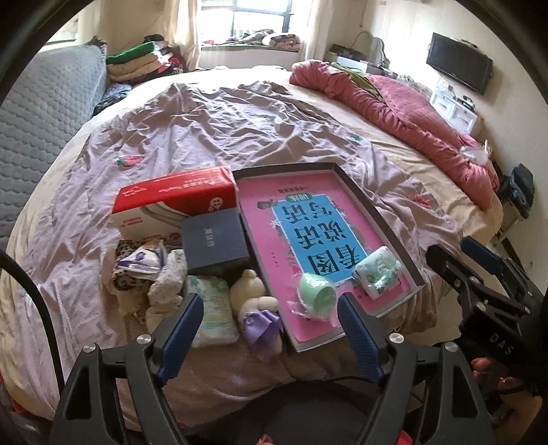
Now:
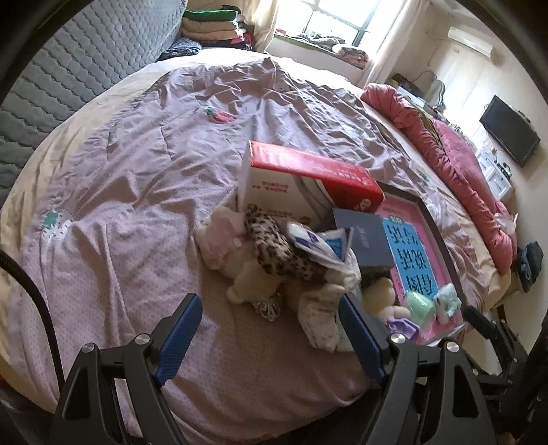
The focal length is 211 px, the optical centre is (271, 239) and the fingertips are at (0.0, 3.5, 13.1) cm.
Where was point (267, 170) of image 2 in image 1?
[121, 212]
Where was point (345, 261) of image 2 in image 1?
[162, 268]
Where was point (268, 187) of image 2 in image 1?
[128, 223]
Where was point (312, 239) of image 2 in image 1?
[138, 258]
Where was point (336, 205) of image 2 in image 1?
[189, 215]
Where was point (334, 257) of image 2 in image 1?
[155, 267]
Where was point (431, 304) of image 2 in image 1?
[323, 284]
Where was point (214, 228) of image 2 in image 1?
[104, 266]
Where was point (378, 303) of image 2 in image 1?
[240, 297]
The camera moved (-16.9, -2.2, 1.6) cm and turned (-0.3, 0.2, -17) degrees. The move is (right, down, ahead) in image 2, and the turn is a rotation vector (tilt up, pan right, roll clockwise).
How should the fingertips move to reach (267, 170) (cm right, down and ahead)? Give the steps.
Match in image 1: (121, 212)
Lens distortion: too large to triangulate
Estimated depth ≈ 20.2 cm
Right of the camera ≈ -0.5 cm
Down from the camera ≈ -6.9 cm
Offset = (right, down, depth) − fingertips = (-0.5, -6.9, 20.2) − (0.0, 3.5, 13.1) = (-0.5, -10.4, 7.1) cm
Would closing now pinch that exact spot? no
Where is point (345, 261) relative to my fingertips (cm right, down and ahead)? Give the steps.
Match in image 1: (162, 268)
Lens distortion: too large to triangulate
Estimated depth ≈ 16.3 cm
Right of the camera ≈ 6.0 cm
Down from the camera ≈ 1.8 cm
Offset = (right, down, depth) − fingertips = (6.0, 1.8, 16.3) − (0.0, 3.5, 13.1) = (6.0, -1.7, 3.2) cm
Would closing now pinch that exact spot? no
